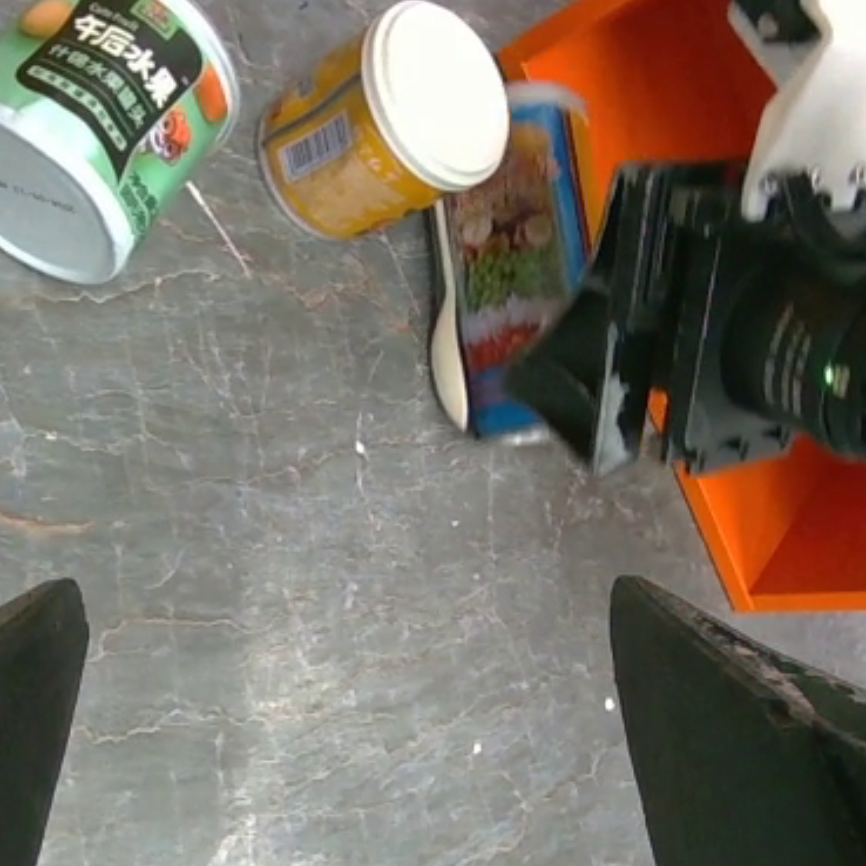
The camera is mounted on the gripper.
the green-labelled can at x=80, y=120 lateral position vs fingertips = 2.7 in left.
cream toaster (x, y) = Cream toaster not visible.
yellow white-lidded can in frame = Yes.
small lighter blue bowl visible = No.
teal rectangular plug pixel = Can't see any teal rectangular plug.
